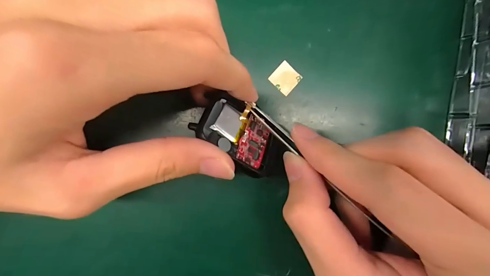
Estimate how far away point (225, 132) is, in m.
0.127
